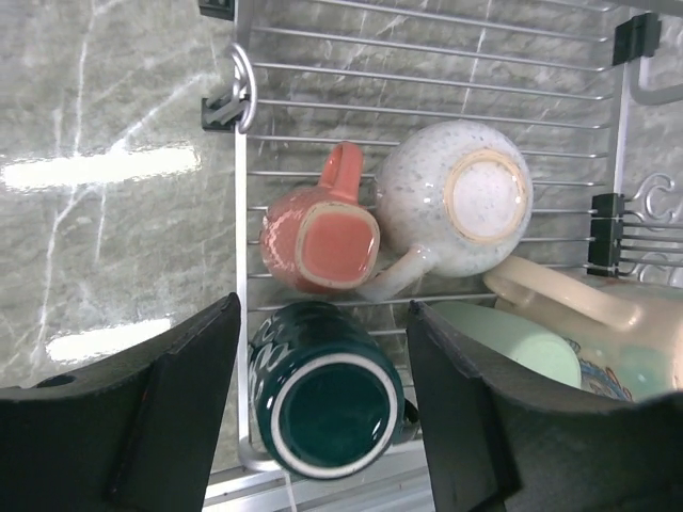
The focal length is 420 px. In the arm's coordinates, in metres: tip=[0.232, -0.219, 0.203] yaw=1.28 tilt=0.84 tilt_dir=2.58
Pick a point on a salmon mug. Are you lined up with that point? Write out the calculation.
Salmon mug: pixel (318, 235)
Where the gripper would land if lowered straight down: (285, 278)
Offset right in the picture ≈ 0.012 m
Offset up in the picture ≈ 0.025 m
Picture right, in the arm's axes = (cos(yaw), sin(yaw)) = (cos(1.28), sin(1.28)) = (0.287, 0.958)
Picture up, in the arm's axes = (-sin(yaw), cos(yaw)) = (-0.958, 0.287)
Move = offset right * picture right + offset up * picture up = 0.012 * (0.287, 0.958) + 0.025 * (-0.958, 0.287) = (-0.021, 0.019) m
Target = tip + move = (0.232, -0.219) + (-0.021, 0.019) = (0.211, -0.200) m
Length of the move = sqrt((-0.021)^2 + 0.019^2) = 0.028 m
Lined up (within 0.02 m)? 0.028 >= 0.02, so no
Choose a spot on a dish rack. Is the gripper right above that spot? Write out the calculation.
Dish rack: pixel (331, 72)
Where the gripper would land if lowered straight down: (285, 278)
Offset right in the picture ≈ 0.051 m
Offset up in the picture ≈ 0.150 m
Picture right, in the arm's axes = (cos(yaw), sin(yaw)) = (cos(1.28), sin(1.28)) = (0.287, 0.958)
Picture up, in the arm's axes = (-sin(yaw), cos(yaw)) = (-0.958, 0.287)
Move = offset right * picture right + offset up * picture up = 0.051 * (0.287, 0.958) + 0.150 * (-0.958, 0.287) = (-0.129, 0.092) m
Target = tip + move = (0.232, -0.219) + (-0.129, 0.092) = (0.103, -0.127) m
Length of the move = sqrt((-0.129)^2 + 0.092^2) = 0.158 m
Lined up (within 0.02 m)? 0.158 >= 0.02, so no
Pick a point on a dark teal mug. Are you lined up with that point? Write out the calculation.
Dark teal mug: pixel (331, 405)
Where the gripper would land if lowered straight down: (285, 278)
Offset right in the picture ≈ 0.021 m
Offset up in the picture ≈ -0.066 m
Picture right, in the arm's axes = (cos(yaw), sin(yaw)) = (cos(1.28), sin(1.28)) = (0.287, 0.958)
Picture up, in the arm's axes = (-sin(yaw), cos(yaw)) = (-0.958, 0.287)
Move = offset right * picture right + offset up * picture up = 0.021 * (0.287, 0.958) + (-0.066) * (-0.958, 0.287) = (0.069, 0.001) m
Target = tip + move = (0.232, -0.219) + (0.069, 0.001) = (0.301, -0.218) m
Length of the move = sqrt(0.069^2 + 0.001^2) = 0.069 m
Lined up (within 0.02 m)? 0.069 >= 0.02, so no
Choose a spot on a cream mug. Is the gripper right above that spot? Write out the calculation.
Cream mug: pixel (454, 192)
Where the gripper would land if lowered straight down: (285, 278)
Offset right in the picture ≈ 0.088 m
Offset up in the picture ≈ 0.048 m
Picture right, in the arm's axes = (cos(yaw), sin(yaw)) = (cos(1.28), sin(1.28)) = (0.287, 0.958)
Picture up, in the arm's axes = (-sin(yaw), cos(yaw)) = (-0.958, 0.287)
Move = offset right * picture right + offset up * picture up = 0.088 * (0.287, 0.958) + 0.048 * (-0.958, 0.287) = (-0.021, 0.098) m
Target = tip + move = (0.232, -0.219) + (-0.021, 0.098) = (0.211, -0.121) m
Length of the move = sqrt((-0.021)^2 + 0.098^2) = 0.100 m
Lined up (within 0.02 m)? 0.100 >= 0.02, so no
